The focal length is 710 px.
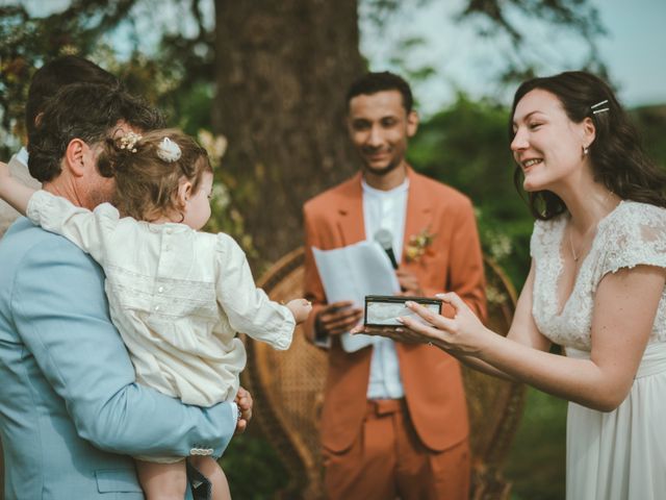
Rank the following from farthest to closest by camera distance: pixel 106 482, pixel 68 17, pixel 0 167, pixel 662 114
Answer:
pixel 662 114 > pixel 68 17 > pixel 0 167 > pixel 106 482

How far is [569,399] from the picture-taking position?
2.48 m

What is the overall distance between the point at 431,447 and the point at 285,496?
50.1 inches

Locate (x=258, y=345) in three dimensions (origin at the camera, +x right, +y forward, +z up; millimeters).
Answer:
(-451, 4293, -578)

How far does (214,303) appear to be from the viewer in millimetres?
2047

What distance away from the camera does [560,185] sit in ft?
8.91

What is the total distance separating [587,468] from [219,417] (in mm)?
1495

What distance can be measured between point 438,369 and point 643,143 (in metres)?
1.43

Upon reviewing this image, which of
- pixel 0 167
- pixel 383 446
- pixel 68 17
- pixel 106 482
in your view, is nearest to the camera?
pixel 106 482

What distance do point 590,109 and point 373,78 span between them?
4.62 ft

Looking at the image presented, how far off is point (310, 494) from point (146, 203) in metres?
2.82

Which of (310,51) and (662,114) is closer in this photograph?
(310,51)

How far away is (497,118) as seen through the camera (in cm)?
684

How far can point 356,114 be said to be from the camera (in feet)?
12.4

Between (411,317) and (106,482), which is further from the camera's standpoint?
(411,317)

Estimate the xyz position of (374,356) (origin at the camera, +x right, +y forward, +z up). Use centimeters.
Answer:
(21, 356, -54)

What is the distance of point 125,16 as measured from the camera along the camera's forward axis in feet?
17.2

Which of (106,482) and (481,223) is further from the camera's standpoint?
(481,223)

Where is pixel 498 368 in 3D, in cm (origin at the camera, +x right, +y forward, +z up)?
(58, 249, -42)

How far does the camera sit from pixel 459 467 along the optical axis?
3512 mm

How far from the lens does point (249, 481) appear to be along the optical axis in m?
4.99

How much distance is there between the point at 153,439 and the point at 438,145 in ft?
18.4

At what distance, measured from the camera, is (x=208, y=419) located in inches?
79.4
